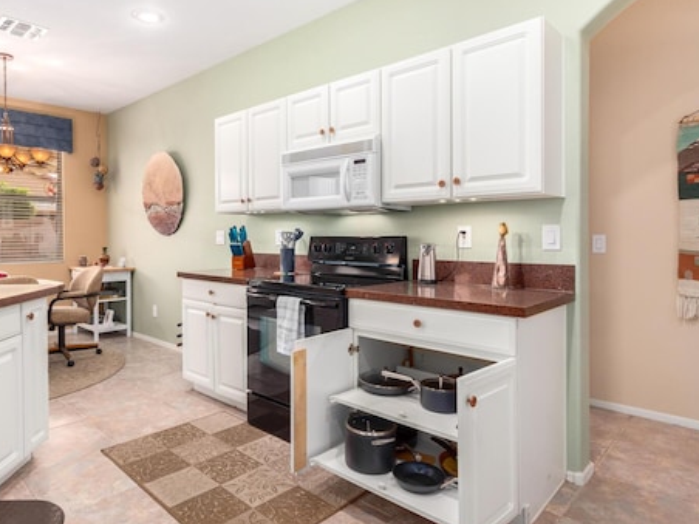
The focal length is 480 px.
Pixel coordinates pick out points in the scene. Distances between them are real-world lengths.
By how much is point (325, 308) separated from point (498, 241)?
92 centimetres

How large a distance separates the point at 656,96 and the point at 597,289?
1226 mm

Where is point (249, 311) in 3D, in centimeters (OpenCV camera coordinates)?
(-61, 30, 287)

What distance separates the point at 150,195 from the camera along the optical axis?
4.77 m

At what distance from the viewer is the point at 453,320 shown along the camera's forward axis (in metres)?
2.01

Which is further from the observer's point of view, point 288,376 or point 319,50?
point 319,50

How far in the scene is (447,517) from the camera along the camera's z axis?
5.85 feet

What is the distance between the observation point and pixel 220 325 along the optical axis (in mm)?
3134

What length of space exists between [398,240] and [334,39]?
4.87 feet

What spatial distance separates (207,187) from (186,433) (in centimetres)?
224

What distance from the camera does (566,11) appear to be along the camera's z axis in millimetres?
2308

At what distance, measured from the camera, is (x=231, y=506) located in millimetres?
2036

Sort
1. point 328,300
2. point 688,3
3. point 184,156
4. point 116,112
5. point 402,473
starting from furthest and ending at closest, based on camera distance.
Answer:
point 116,112
point 184,156
point 688,3
point 328,300
point 402,473

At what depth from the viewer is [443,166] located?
2395 mm

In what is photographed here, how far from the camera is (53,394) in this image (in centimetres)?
327

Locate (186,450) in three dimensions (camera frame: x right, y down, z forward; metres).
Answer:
(-0.88, 1.02, 2.53)

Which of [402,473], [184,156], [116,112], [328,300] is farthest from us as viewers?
[116,112]

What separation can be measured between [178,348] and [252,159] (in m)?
2.24

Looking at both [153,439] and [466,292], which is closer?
[466,292]

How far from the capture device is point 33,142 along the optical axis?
483 cm

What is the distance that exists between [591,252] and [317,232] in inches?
71.4

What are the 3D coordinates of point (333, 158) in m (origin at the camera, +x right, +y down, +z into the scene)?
(-0.10, -0.60, 2.78)

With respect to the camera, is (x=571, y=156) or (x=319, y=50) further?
(x=319, y=50)
